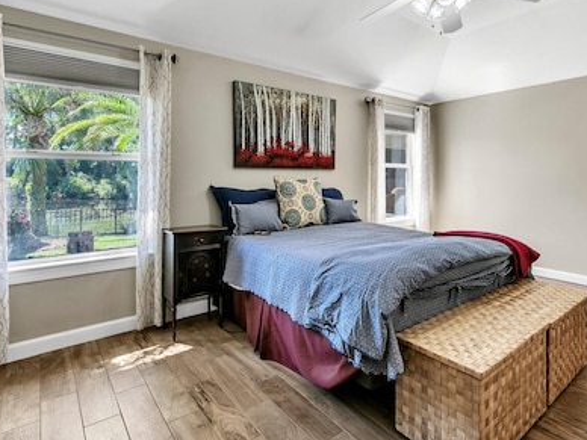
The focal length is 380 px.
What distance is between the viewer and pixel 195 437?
1.85 metres

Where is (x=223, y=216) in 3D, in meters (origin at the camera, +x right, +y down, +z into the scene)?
(-0.57, -0.04, 3.41)

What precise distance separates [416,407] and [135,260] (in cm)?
237

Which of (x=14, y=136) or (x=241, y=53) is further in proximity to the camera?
(x=241, y=53)

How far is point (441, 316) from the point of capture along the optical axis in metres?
1.90

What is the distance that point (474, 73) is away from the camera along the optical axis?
4.02 metres

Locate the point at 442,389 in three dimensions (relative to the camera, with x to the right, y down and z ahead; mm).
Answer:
(618, 685, 1498)

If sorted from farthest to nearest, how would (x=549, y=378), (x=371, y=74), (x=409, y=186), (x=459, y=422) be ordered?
1. (x=409, y=186)
2. (x=371, y=74)
3. (x=549, y=378)
4. (x=459, y=422)

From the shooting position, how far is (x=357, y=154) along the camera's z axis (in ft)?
14.3

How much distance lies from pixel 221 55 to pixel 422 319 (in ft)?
9.15

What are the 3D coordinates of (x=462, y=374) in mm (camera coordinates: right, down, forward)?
(660, 592, 1405)

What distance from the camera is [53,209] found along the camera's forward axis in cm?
298

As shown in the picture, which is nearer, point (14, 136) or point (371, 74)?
point (14, 136)

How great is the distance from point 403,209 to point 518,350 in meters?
3.64

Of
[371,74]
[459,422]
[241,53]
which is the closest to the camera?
[459,422]

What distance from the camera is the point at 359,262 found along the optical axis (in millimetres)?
1926

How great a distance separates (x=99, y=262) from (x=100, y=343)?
575 millimetres

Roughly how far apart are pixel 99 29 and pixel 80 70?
0.33 m

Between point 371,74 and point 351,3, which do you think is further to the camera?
point 371,74

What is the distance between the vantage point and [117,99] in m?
3.08

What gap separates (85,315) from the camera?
9.90 ft

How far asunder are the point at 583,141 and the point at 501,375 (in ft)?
11.0

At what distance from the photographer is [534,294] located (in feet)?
6.97
